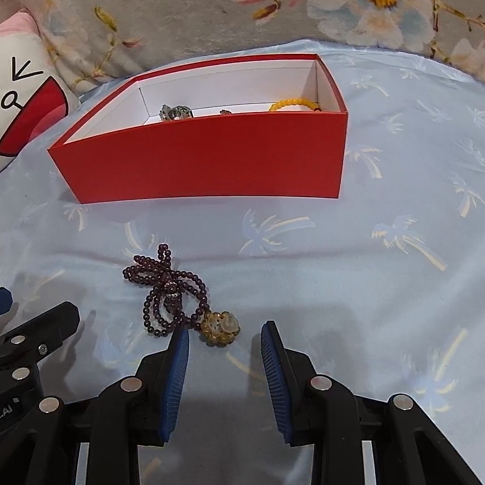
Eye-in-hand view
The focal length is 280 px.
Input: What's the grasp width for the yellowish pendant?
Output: Roughly 2 centimeters.
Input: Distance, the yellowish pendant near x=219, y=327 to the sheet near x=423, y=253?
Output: Around 13 centimeters.
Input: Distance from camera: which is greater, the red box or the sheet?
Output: The red box, by depth.
